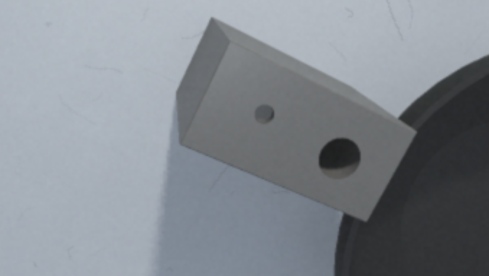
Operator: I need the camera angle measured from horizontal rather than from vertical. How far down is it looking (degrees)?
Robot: 72 degrees.
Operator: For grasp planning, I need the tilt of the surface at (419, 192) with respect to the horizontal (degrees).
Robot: 1 degree.
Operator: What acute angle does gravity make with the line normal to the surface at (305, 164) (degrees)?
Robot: 0 degrees.
